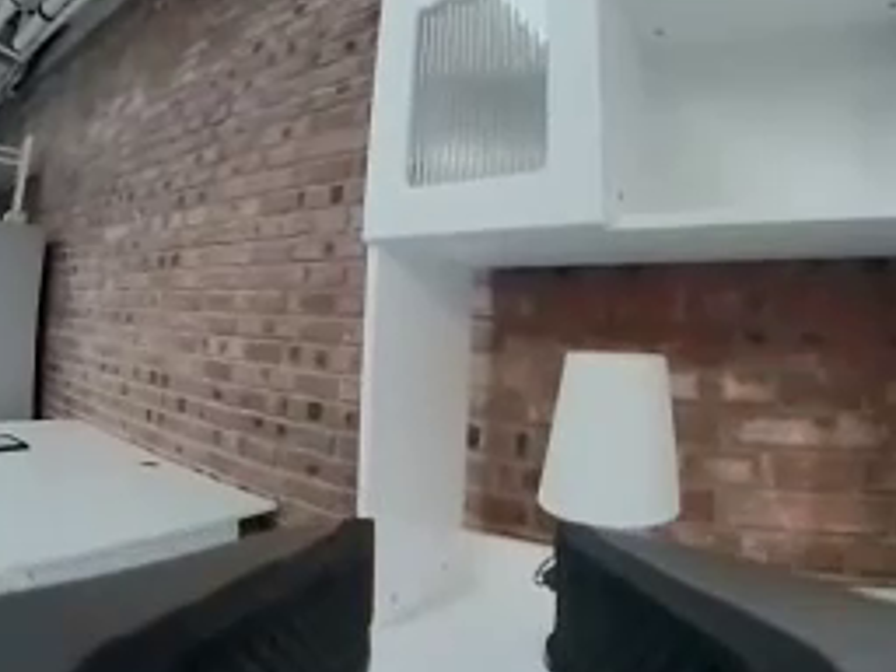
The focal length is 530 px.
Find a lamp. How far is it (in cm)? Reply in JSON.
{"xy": [614, 467], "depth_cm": 50.5}
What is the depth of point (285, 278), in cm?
119.2
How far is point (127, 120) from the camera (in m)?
1.783
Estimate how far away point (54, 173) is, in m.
2.185
